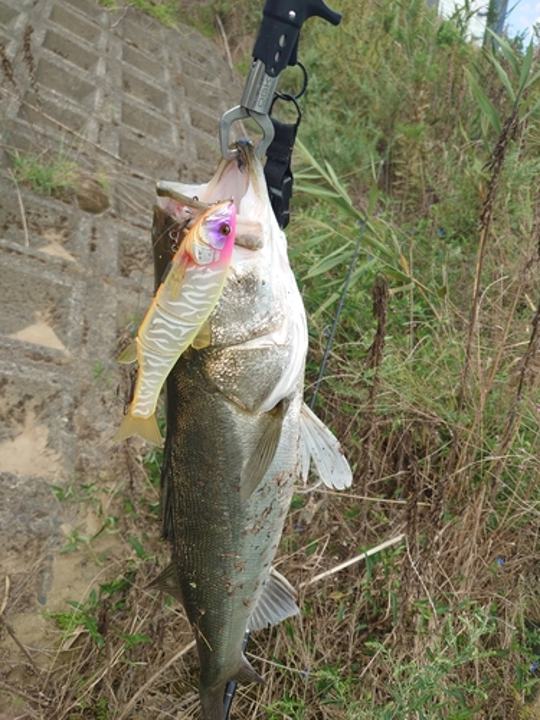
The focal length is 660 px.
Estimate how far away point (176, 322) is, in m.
0.485
